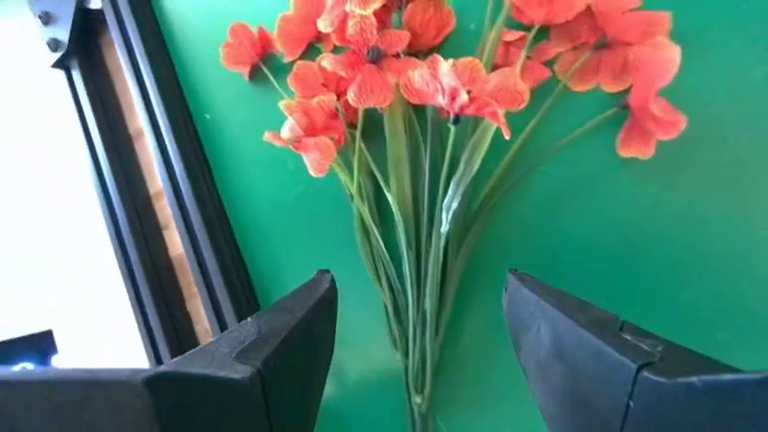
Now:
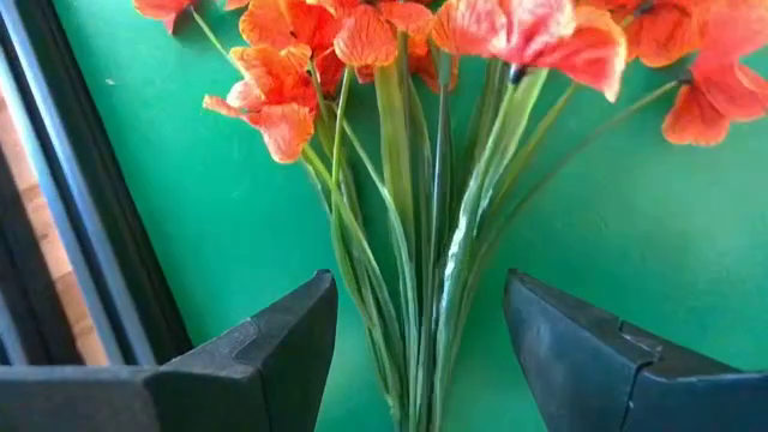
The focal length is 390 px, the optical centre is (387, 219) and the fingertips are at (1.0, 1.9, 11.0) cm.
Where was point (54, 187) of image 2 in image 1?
[172, 192]
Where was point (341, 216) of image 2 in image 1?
[361, 214]
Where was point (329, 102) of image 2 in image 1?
[351, 130]
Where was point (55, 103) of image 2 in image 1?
[173, 133]
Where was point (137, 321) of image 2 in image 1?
[224, 289]
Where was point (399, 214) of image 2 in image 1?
[400, 213]
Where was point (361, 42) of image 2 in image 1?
[366, 92]
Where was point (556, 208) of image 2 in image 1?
[533, 212]
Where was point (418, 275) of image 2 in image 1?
[417, 261]
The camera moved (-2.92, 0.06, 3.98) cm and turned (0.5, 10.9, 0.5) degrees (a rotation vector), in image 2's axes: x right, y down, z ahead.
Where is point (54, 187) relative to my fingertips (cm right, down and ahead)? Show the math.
Same point in image 1: (172, 192)
Lens distortion: small
Without the rotation = (172, 192) rotated by (-0.5, -10.9, -0.5) degrees = (62, 194)
Disparity in x = 62 - 54 = 8 px, too small to triangulate
Depth ≈ 15.0 cm
Right of the camera ≈ -13.0 cm
Down from the camera ≈ -1.2 cm
From the fingertips = (right, down, depth) - fingertips = (-13.0, -1.2, 15.0) - (1.0, 1.9, 11.0) = (-14.0, -3.1, 4.0) cm
Between the fingers? no
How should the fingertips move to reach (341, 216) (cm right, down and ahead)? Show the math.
Same point in image 1: (361, 214)
Lens distortion: small
Without the rotation = (361, 214) rotated by (-0.5, -10.9, -0.5) degrees = (285, 218)
Disparity in x = 285 - 341 = -56 px
Pixels from centre = 285 - 387 = -102 px
Depth = (focal length * move right - pixels from centre * move ahead) / disparity = (390 * (-2.92) - (-102) * 3.98) / (-56) = (-1138.8 - (-405.96)) / (-56) = -732.84 / (-56) = 13.1 cm
Right of the camera = (x - centre x) * depth / focal length = (341 - 387) * 13.1 / 390 = -1.5 cm
Down from the camera = (y - centre y) * depth / focal length = (216 - 219) * 13.1 / 390 = -0.1 cm
From the fingertips = (right, down, depth) - fingertips = (-1.5, -0.1, 13.1) - (1.0, 1.9, 11.0) = (-2.5, -2.0, 2.1) cm
Between the fingers? no
